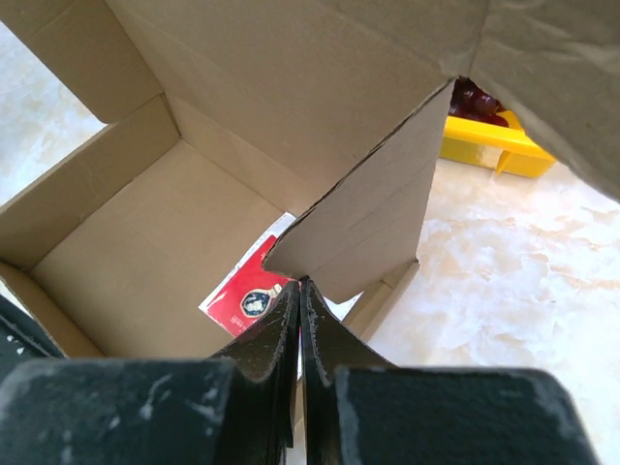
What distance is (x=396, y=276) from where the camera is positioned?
10.67 inches

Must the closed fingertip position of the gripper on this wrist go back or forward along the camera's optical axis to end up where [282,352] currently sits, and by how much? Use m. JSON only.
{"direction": "back", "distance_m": 0.068}

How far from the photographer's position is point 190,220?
1.099ft

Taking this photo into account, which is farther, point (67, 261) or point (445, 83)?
point (67, 261)

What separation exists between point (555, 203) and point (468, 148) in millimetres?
85

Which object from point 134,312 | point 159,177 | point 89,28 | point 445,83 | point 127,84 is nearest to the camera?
point 445,83

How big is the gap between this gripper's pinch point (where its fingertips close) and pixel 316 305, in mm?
37

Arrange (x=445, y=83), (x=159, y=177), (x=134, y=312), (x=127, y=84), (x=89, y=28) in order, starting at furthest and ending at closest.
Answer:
(x=159, y=177) → (x=134, y=312) → (x=127, y=84) → (x=89, y=28) → (x=445, y=83)

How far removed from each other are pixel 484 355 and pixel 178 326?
23.3 centimetres

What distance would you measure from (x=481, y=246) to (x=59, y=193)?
34.2cm

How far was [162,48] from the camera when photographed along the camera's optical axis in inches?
9.33

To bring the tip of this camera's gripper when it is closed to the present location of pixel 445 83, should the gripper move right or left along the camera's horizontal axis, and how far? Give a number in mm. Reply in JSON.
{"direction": "right", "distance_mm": 43}

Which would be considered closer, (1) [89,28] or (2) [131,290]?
(1) [89,28]

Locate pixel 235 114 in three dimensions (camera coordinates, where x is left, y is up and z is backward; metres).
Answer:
(0.047, 0.076, -0.239)

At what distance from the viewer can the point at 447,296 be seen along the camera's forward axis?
0.29 m

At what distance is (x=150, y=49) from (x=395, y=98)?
19.7cm

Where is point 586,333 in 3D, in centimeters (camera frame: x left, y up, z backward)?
(-19.9, -7.0, -27.0)

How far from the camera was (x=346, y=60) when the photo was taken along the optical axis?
0.433ft

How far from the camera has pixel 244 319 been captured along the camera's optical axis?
299 mm

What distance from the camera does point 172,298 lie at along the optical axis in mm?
310

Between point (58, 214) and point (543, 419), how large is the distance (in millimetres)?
366

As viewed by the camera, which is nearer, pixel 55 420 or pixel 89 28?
pixel 55 420

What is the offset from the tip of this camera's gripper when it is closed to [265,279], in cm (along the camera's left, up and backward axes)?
(3.2, -1.5, -15.9)

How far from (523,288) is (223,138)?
0.26 m

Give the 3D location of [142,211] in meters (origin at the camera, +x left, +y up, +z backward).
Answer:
(0.151, 0.022, -0.341)

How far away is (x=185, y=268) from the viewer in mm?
319

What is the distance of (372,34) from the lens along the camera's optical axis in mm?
115
